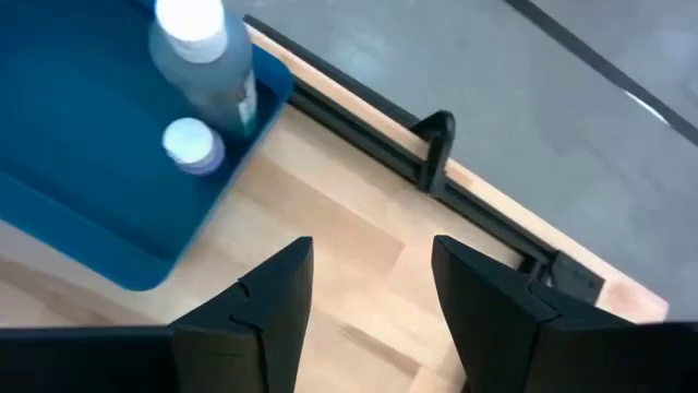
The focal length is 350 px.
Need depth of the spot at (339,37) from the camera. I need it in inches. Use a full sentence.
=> From where the picture was taken, the spot at (339,37) is about 48.2 in away.
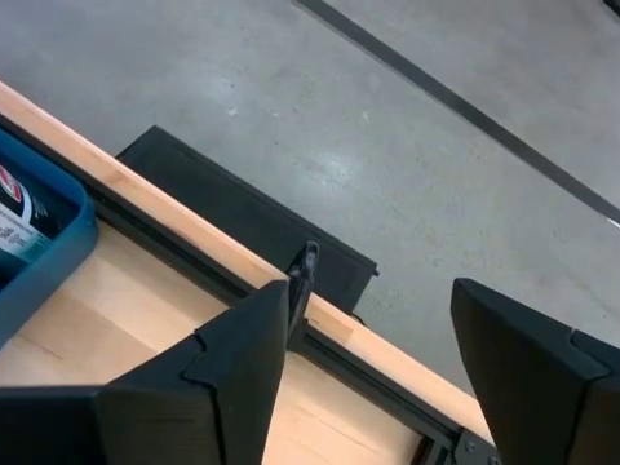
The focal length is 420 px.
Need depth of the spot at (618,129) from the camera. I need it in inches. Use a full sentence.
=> From where the picture was taken, the spot at (618,129) is about 63.1 in away.
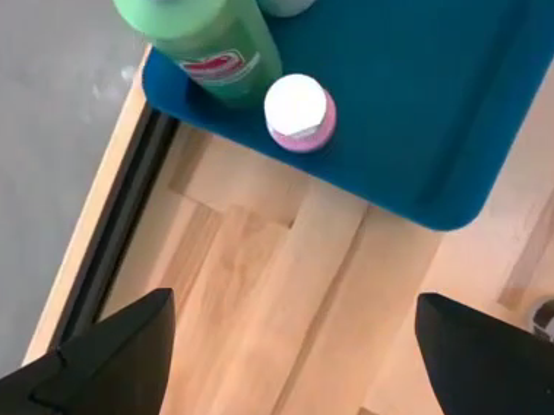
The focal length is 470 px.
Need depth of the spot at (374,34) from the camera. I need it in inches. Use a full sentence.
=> From where the picture was taken, the spot at (374,34) is about 11.8 in away.
